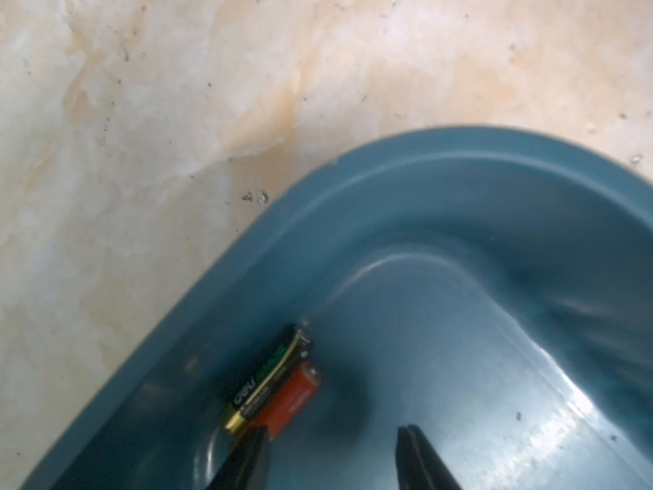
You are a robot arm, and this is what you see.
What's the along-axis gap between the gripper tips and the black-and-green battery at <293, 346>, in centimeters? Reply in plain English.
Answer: Moving straight along its axis, the tool tip reaches the level of the black-and-green battery at <293, 346> after 2.6 cm.
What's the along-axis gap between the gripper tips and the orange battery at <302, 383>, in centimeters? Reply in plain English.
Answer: Moving straight along its axis, the tool tip reaches the level of the orange battery at <302, 383> after 2.1 cm.
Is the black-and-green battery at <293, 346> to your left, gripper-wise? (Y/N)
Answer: Y
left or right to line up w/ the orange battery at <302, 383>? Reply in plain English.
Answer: The orange battery at <302, 383> lies to the gripper's left.
